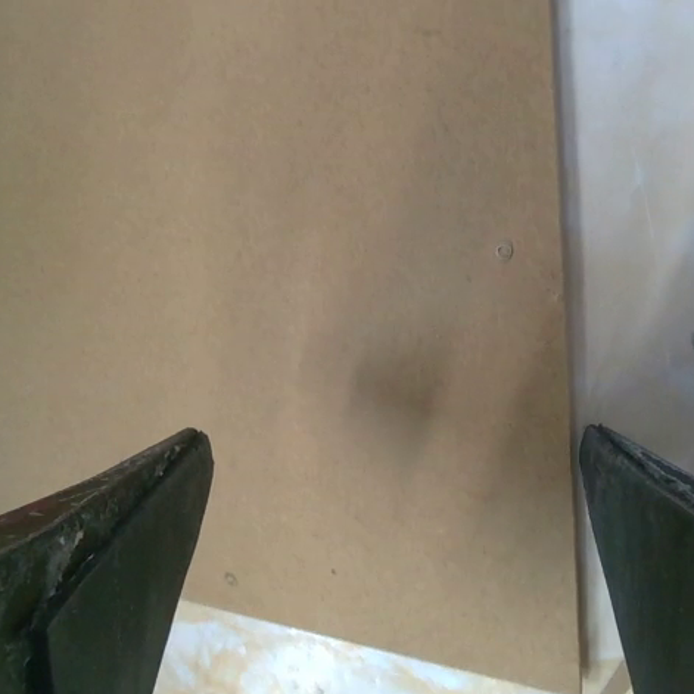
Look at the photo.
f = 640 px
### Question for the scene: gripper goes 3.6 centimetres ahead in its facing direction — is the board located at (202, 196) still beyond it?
Yes.

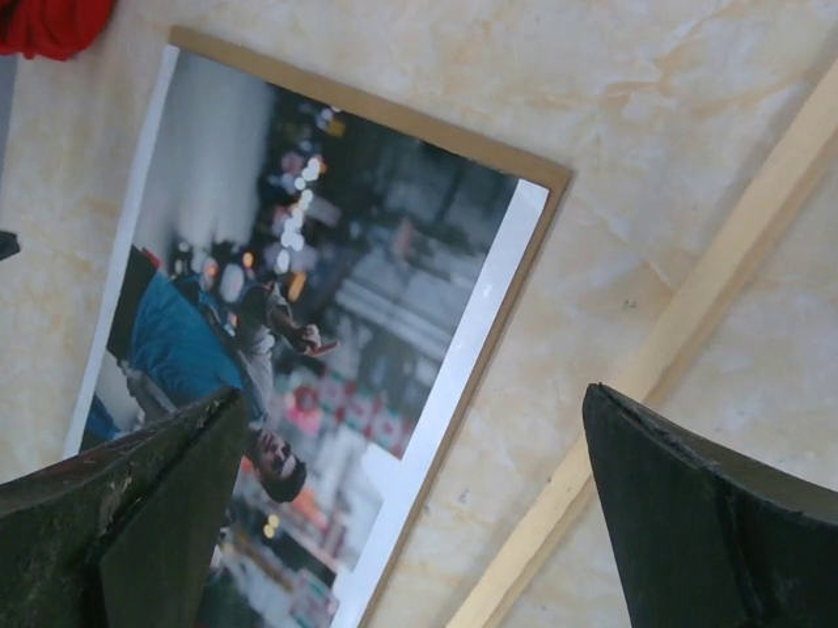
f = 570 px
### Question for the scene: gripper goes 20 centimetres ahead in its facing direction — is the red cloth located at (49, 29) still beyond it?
Yes.

